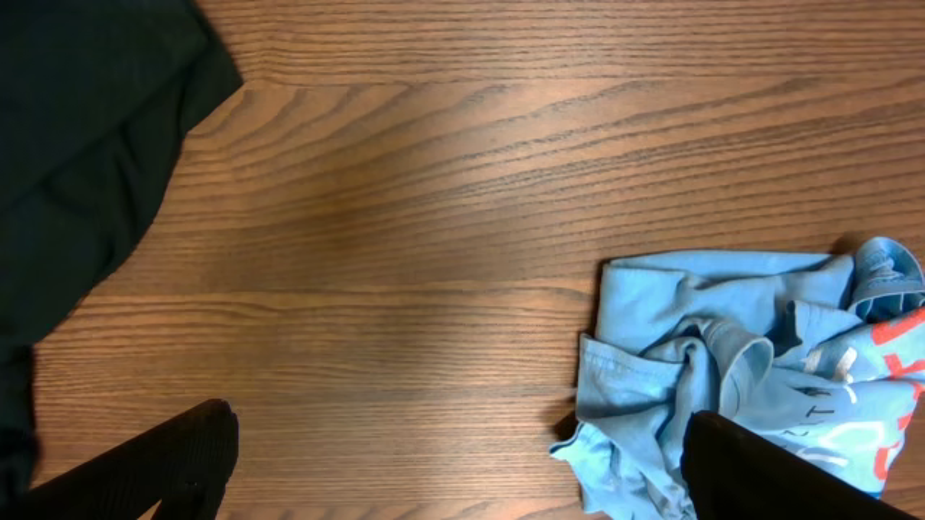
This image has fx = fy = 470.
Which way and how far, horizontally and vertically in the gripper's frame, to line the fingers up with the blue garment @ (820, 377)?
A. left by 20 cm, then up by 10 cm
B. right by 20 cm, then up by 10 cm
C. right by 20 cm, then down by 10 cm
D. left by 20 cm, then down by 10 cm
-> C
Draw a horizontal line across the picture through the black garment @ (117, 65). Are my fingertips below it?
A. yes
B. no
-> A
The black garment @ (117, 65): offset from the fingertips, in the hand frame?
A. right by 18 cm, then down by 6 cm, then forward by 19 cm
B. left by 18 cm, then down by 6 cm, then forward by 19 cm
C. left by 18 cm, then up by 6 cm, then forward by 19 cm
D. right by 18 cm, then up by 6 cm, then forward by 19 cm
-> C
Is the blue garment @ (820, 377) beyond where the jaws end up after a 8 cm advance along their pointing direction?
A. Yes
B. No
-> A
